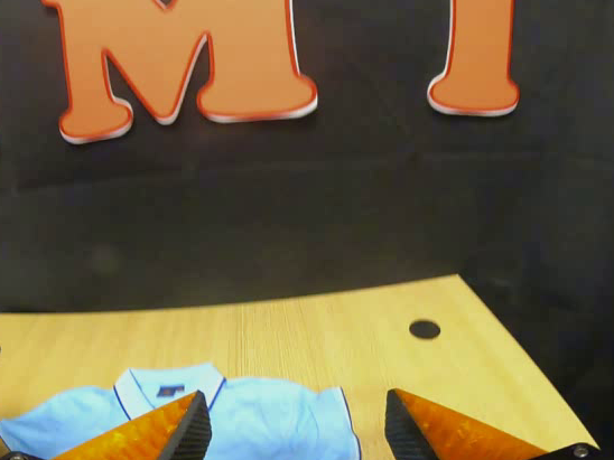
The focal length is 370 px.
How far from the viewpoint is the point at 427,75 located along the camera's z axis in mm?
415

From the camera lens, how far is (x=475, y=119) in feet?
1.495

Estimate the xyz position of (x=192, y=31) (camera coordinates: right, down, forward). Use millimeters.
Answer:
(-133, -270, 352)

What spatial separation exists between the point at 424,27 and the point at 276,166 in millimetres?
294

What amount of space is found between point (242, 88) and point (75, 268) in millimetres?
435

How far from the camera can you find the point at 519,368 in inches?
16.53

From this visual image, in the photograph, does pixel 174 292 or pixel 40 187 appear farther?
pixel 174 292

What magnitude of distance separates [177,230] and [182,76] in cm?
25.3

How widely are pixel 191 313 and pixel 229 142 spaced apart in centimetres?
36.6

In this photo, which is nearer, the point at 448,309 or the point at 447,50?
the point at 447,50

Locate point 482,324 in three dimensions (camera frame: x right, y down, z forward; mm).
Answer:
(296, 175, 532)

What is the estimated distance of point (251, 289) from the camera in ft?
2.009

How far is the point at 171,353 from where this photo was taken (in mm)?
516

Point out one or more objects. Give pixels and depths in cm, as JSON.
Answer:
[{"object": "wooden table", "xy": [289, 334], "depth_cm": 55.9}]

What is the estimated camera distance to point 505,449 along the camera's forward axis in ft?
0.258

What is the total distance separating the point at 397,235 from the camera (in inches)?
22.45

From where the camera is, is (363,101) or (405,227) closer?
(363,101)

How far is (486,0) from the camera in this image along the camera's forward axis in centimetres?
35.0
